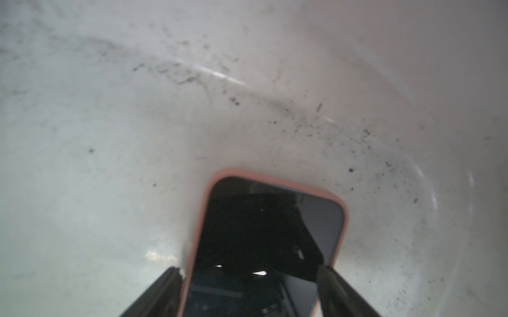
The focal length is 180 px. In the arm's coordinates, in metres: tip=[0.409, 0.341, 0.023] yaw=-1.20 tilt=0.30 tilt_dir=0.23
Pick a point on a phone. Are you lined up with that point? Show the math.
Phone: at (264, 233)
Spot straight below the gripper: (252, 264)
Gap right in the picture ≈ 0.006 m
Gap up in the picture ≈ 0.017 m
Picture right, in the arm's axes = (cos(yaw), sin(yaw)) = (cos(-1.20), sin(-1.20)) = (0.362, -0.932)
Picture up, in the arm's axes = (-sin(yaw), cos(yaw)) = (0.932, 0.362)
Move = gap right * picture right + gap up * picture up = 0.006 * (0.362, -0.932) + 0.017 * (0.932, 0.362) = (0.018, 0.001) m
Goal = tip + move = (0.409, 0.341) + (0.018, 0.001) = (0.427, 0.342) m
Distance to move = sqrt(0.018^2 + 0.001^2) = 0.018 m
Lined up (within 0.02 m)? 0.018 < 0.02, so yes
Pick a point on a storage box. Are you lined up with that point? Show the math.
Storage box: at (137, 123)
Spot straight below the gripper: (252, 264)
Gap right in the picture ≈ -0.053 m
Gap up in the picture ≈ 0.070 m
Picture right, in the arm's axes = (cos(yaw), sin(yaw)) = (cos(-1.20), sin(-1.20)) = (0.362, -0.932)
Picture up, in the arm's axes = (-sin(yaw), cos(yaw)) = (0.932, 0.362)
Move = gap right * picture right + gap up * picture up = -0.053 * (0.362, -0.932) + 0.070 * (0.932, 0.362) = (0.046, 0.075) m
Goal = tip + move = (0.409, 0.341) + (0.046, 0.075) = (0.455, 0.416) m
Distance to move = sqrt(0.046^2 + 0.075^2) = 0.088 m
Lined up (within 0.02 m)? 0.088 >= 0.02, so no
